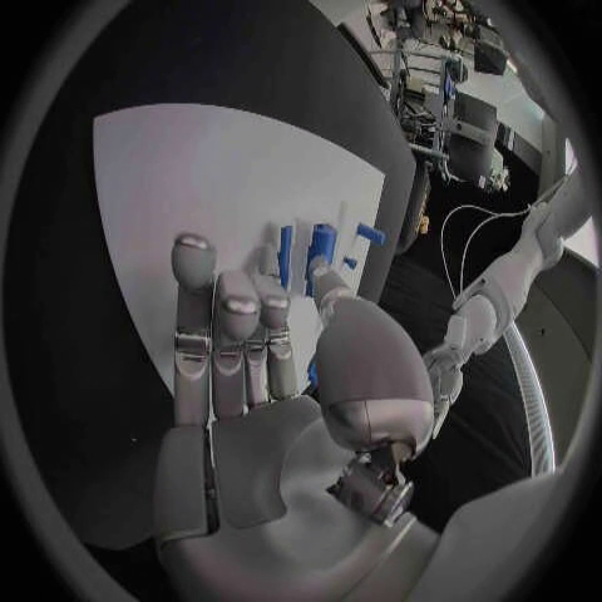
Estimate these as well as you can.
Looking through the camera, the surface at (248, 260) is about 129 mm away.
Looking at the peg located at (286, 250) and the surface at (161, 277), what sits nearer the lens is the surface at (161, 277).
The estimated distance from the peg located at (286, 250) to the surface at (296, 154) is 66 mm.
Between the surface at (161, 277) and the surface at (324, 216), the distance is 161 mm.
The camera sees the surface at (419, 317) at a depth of 1462 mm.
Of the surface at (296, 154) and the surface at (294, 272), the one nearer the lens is the surface at (296, 154).
